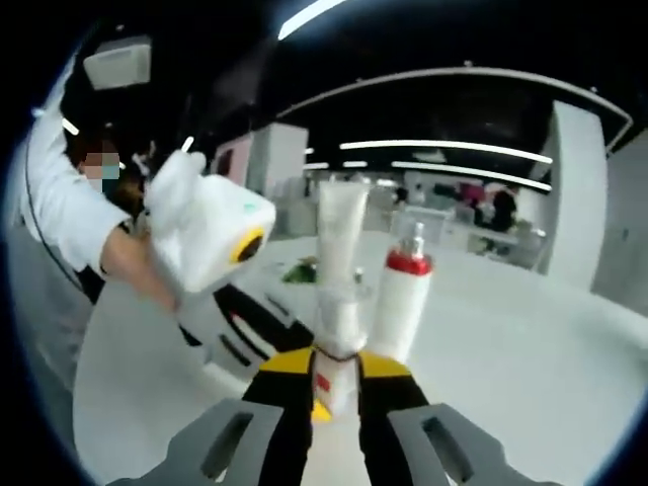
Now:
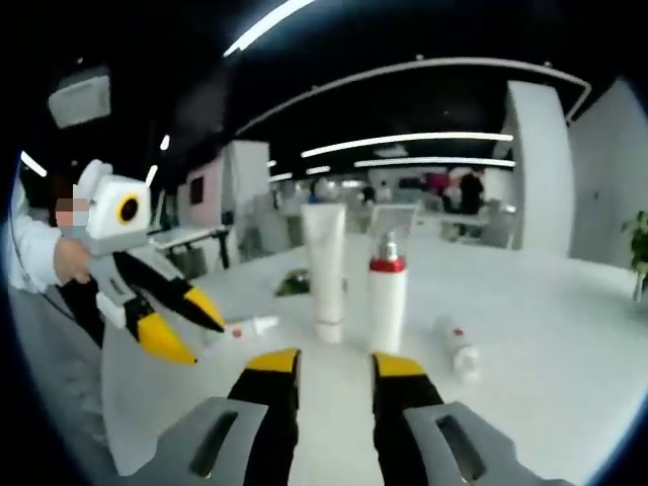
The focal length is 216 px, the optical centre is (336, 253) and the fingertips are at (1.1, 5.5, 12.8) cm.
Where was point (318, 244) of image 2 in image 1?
[331, 227]
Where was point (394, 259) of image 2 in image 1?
[417, 259]
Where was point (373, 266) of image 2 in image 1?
[391, 262]
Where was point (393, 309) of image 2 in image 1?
[407, 313]
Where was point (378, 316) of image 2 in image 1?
[390, 318]
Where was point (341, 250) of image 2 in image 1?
[357, 237]
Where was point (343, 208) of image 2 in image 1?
[365, 193]
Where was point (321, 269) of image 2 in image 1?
[332, 255]
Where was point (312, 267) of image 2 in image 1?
[322, 252]
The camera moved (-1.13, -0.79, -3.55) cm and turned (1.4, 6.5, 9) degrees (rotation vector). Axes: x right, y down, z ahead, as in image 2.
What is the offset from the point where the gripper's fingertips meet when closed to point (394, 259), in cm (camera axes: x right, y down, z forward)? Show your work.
Same point in image 1: (417, 259)
Lens distortion: small
Without the rotation = (417, 259) rotated by (-1.4, -6.5, -9) degrees = (391, 254)
Shift in y = 254 − 259 = -5 px, too small to triangulate
Estimated depth ≈ 21.4 cm
Right of the camera = (x − centre x) × depth / focal length = (394 − 336) × 21.4 / 216 = 5.7 cm
Down from the camera = (y − centre y) × depth / focal length = (259 − 253) × 21.4 / 216 = 0.6 cm
From the fingertips = (right, down, depth) − fingertips = (5.7, 0.6, 21.4) − (1.1, 5.5, 12.8) = (4.6, -4.9, 8.6) cm
Between the fingers? no
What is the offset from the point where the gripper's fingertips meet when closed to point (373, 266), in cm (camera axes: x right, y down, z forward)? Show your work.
Same point in image 1: (391, 262)
Lens distortion: small
Without the rotation = (391, 262) rotated by (-1.4, -6.5, -9) degrees = (367, 260)
Shift in x = 367 − 373 = -6 px, too small to triangulate
Estimated depth ≈ 22.5 cm
Right of the camera = (x − centre x) × depth / focal length = (373 − 336) × 22.5 / 216 = 3.9 cm
Down from the camera = (y − centre y) × depth / focal length = (266 − 253) × 22.5 / 216 = 1.4 cm
From the fingertips = (right, down, depth) − fingertips = (3.9, 1.4, 22.5) − (1.1, 5.5, 12.8) = (2.8, -4.1, 9.7) cm
Between the fingers? no
